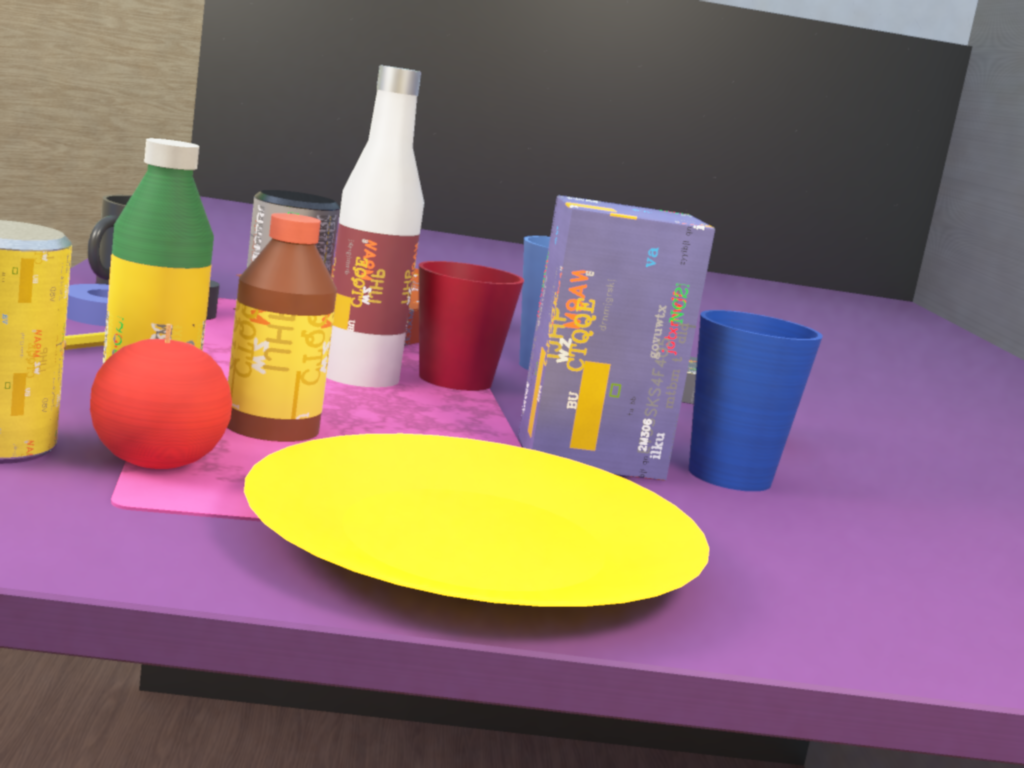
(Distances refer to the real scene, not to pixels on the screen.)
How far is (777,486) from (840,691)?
306 mm

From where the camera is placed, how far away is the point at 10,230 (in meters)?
0.687

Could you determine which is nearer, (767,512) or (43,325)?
(43,325)

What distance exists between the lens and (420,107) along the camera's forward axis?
182.4cm

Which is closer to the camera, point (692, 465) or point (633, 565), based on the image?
point (633, 565)

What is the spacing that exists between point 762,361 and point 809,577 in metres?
0.163

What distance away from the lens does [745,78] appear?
183.9cm

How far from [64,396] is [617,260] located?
363mm

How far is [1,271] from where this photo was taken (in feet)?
2.172

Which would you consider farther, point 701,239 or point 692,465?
point 692,465

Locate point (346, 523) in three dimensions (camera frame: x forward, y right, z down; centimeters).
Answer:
(67.1, -8.6, 7.3)

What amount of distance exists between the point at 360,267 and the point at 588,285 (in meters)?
0.206

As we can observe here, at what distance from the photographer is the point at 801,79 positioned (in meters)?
1.844

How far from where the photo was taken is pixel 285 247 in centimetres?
78.4

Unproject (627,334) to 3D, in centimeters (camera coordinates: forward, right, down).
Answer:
(81.7, 7.3, -3.1)

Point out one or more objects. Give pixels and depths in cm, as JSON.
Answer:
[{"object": "cup", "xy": [464, 322], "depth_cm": 97.1}, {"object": "box", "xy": [614, 335], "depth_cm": 81.7}]

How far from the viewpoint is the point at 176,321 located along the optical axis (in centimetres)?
76.1

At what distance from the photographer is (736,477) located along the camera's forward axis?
2.803 feet
